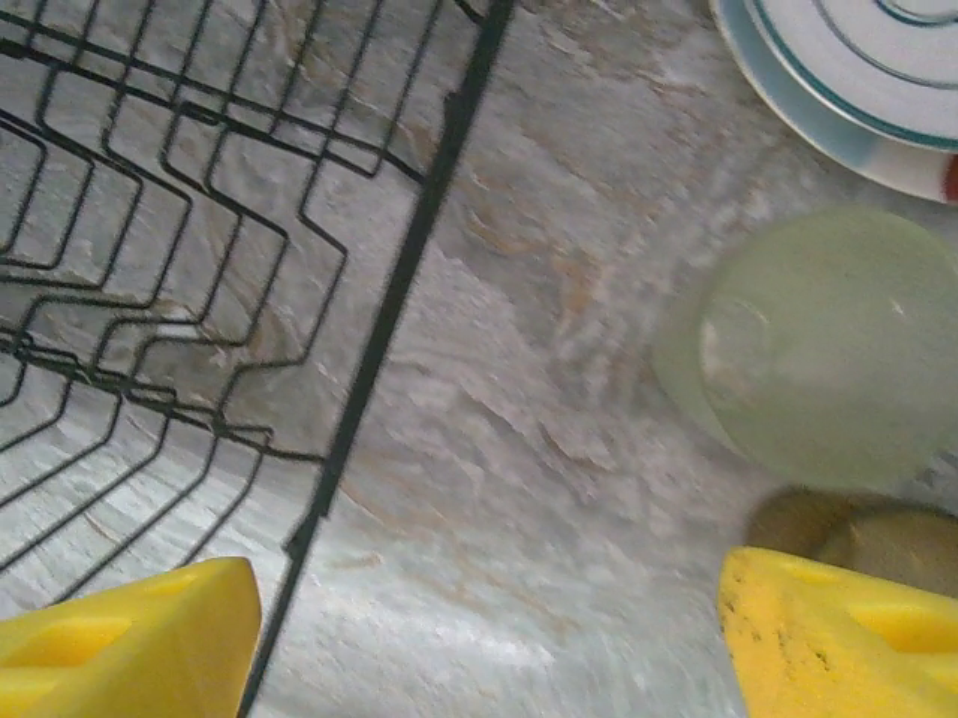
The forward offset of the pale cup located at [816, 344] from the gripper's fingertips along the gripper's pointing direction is 3 inches.
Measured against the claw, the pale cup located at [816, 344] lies right.
